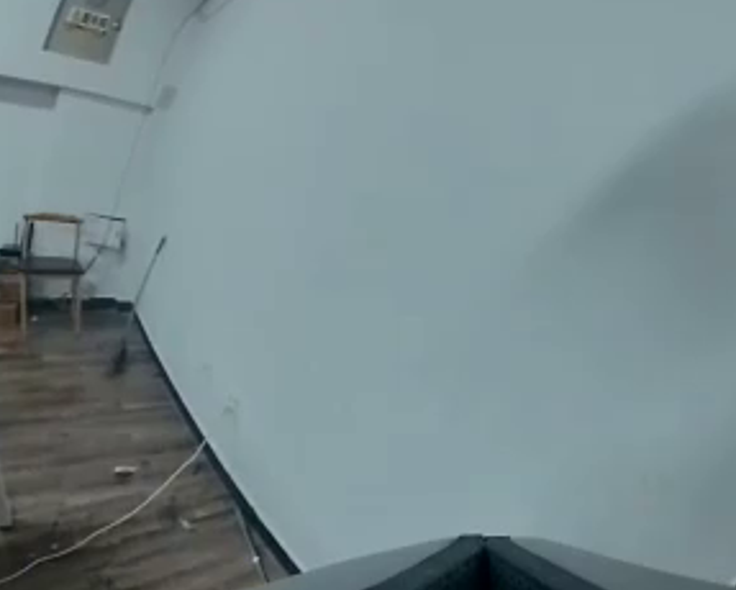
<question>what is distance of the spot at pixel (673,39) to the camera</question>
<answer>Approximately 0.427 meters.</answer>
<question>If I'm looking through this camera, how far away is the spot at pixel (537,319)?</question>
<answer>Depth: 0.560 meters.</answer>
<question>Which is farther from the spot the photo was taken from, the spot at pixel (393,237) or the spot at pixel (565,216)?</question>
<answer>The spot at pixel (393,237) lies farther out.</answer>
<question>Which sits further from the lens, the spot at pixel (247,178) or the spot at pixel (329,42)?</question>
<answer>That's the spot at pixel (247,178).</answer>
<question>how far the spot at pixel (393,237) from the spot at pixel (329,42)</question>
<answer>0.736 meters or so.</answer>
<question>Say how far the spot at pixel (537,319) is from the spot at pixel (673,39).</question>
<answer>I'd say 0.498 meters.</answer>
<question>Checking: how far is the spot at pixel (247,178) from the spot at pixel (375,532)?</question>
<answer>Roughly 1.210 meters in a straight line.</answer>
